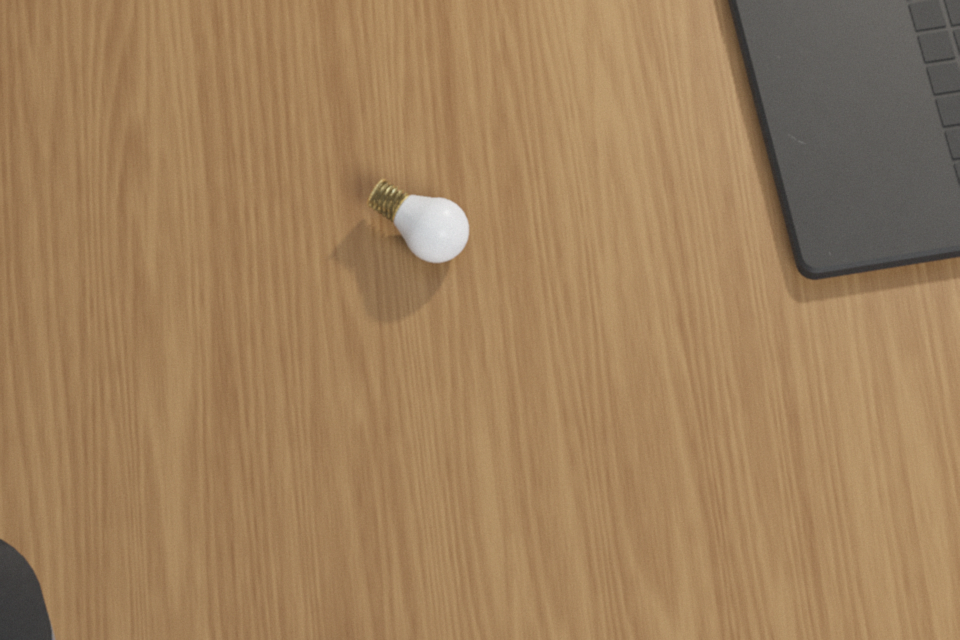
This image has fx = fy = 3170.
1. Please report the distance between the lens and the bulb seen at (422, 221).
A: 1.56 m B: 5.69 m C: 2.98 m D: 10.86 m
A: 1.56 m
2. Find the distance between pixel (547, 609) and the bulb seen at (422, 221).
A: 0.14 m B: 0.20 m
B: 0.20 m
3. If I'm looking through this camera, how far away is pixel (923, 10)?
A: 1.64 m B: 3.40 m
A: 1.64 m
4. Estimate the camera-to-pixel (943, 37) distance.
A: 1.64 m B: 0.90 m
A: 1.64 m
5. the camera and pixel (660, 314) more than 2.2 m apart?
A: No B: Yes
A: No
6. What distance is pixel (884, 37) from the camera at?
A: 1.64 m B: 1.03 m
A: 1.64 m
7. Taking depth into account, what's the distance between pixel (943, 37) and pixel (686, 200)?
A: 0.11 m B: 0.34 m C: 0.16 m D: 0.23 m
C: 0.16 m
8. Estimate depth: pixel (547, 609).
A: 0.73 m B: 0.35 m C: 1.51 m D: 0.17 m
C: 1.51 m
